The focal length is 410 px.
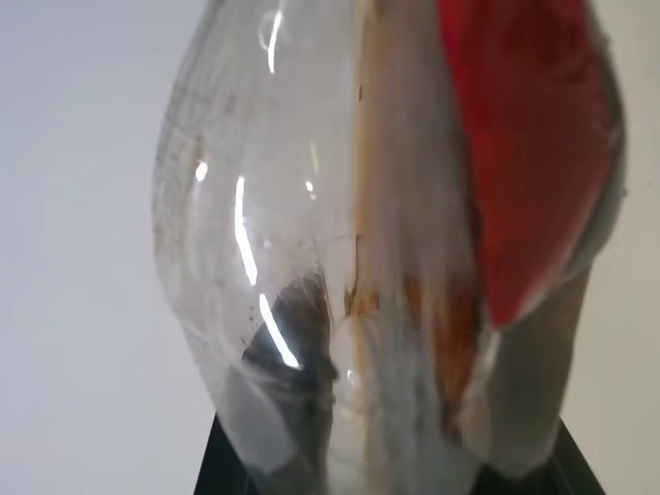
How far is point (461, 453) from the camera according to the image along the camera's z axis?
62mm

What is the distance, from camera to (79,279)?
0.324m

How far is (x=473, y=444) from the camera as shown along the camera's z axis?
0.208ft

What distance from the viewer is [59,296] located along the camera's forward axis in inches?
12.72

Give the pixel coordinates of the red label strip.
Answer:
(526,143)
